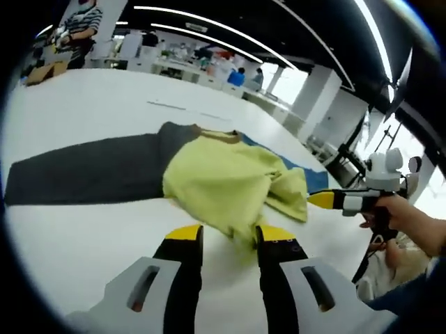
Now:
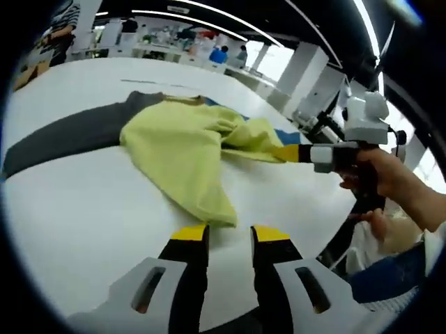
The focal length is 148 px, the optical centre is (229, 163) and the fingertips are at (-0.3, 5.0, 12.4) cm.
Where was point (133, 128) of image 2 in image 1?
[177, 173]
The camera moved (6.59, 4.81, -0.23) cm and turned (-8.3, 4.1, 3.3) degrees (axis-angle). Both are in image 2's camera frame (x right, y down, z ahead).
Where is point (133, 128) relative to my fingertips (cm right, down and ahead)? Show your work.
Same point in image 1: (177, 173)
Lens distortion: too large to triangulate
Depth by eye ≈ 18.6 cm
Right of the camera ≈ -14.5 cm
Down from the camera ≈ -5.4 cm
From the fingertips = (right, down, depth) - fingertips = (-14.5, -5.4, 18.6) - (-0.3, 5.0, 12.4) = (-14.2, -10.4, 6.2) cm
Between the fingers? no
